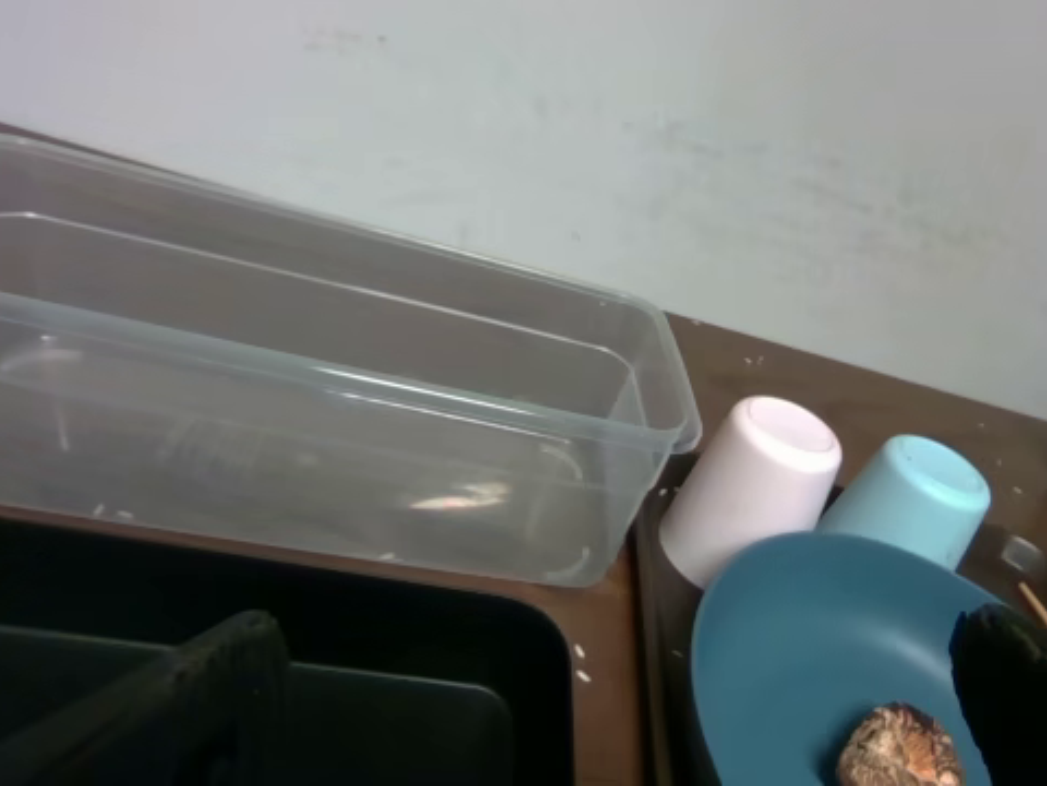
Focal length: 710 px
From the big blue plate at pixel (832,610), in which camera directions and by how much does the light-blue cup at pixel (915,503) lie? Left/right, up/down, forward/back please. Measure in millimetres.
right: 40 millimetres, up: 52 millimetres and forward: 1 millimetre
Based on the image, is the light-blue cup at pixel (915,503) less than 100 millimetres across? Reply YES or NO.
YES
